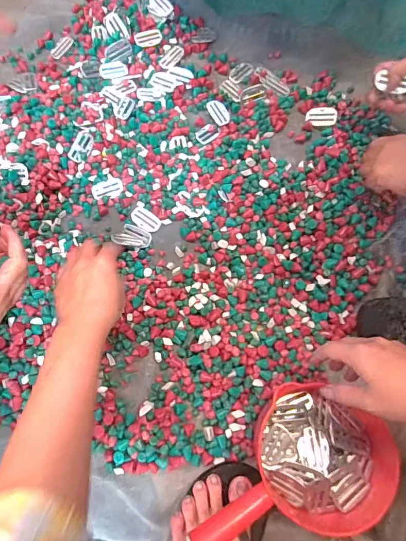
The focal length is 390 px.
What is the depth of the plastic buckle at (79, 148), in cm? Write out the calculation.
Edges: (89, 131), (73, 161)
Physical span ~ 5.2 cm
Span in pixels = sqrt((89 - 73)**2 + (161 - 131)**2) = 34 px
Depth = focal length * physical span / span in pixels = 390 * 5.2 / 34 = 59.6 cm
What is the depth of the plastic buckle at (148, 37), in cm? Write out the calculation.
Edges: (134, 42), (162, 35)
Physical span ~ 4.8 cm
Span in pixels = sqrt((162 - 134)**2 + (42 - 35)**2) = 29 px
Depth = focal length * physical span / span in pixels = 390 * 4.8 / 29 = 64.6 cm
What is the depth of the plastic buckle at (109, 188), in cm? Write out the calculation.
Edges: (91, 192), (122, 184)
Physical span ~ 5.0 cm
Span in pixels = sqrt((122 - 91)**2 + (192 - 184)**2) = 32 px
Depth = focal length * physical span / span in pixels = 390 * 5.0 / 32 = 60.9 cm
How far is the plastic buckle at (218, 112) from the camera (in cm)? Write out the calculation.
Edges: (211, 100), (226, 124)
Physical span ~ 4.6 cm
Span in pixels = sqrt((226 - 211)**2 + (124 - 100)**2) = 28 px
Depth = focal length * physical span / span in pixels = 390 * 4.6 / 28 = 64.1 cm
